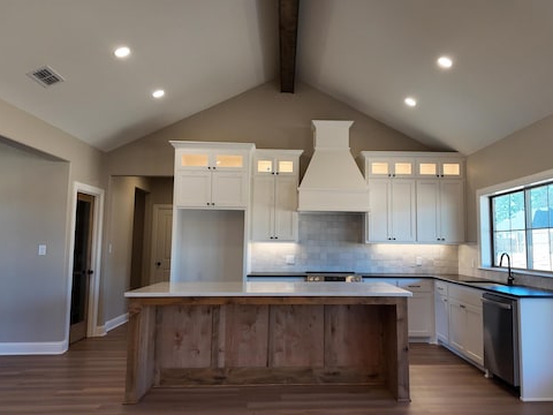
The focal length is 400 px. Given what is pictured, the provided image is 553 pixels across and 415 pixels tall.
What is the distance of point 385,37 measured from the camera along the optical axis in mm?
3986

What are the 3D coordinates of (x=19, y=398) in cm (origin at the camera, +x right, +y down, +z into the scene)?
(-219, 163, 365)

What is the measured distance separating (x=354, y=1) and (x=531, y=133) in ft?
7.44

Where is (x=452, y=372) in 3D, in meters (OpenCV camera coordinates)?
(1.82, 1.71, 4.03)

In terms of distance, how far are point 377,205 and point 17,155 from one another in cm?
463

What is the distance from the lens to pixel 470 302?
14.0ft

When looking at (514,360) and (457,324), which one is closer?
(514,360)

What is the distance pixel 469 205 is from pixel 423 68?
2.24 meters

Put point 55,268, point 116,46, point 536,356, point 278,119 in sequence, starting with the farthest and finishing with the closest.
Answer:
1. point 278,119
2. point 55,268
3. point 116,46
4. point 536,356

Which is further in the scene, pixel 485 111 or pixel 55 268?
pixel 55 268

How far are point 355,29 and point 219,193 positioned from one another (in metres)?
2.70

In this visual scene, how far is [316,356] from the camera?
3747 mm

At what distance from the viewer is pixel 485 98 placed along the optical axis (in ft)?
13.4

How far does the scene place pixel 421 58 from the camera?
4.03m

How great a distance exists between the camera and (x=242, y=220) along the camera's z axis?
6.07 meters

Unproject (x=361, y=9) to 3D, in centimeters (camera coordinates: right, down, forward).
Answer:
(81, -188, 376)

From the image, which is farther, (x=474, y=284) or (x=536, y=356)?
(x=474, y=284)

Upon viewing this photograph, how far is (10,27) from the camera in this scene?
3.32 m

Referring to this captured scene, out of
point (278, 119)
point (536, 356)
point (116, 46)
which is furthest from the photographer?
point (278, 119)

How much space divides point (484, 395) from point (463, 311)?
3.82 ft

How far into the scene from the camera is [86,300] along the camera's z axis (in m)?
5.87

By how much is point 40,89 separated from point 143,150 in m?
2.00

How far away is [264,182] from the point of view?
224 inches
